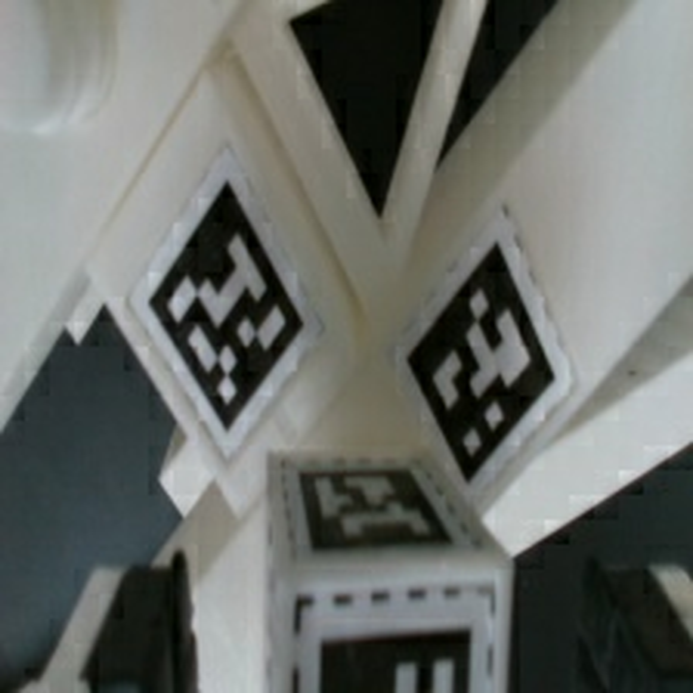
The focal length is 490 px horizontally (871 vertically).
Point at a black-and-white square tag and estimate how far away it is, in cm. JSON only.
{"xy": [227, 314], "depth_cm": 8.8}
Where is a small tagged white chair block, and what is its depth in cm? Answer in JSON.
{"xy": [382, 580], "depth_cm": 6.0}
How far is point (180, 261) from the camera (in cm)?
8.6
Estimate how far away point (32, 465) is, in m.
0.213
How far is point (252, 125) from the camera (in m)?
0.084
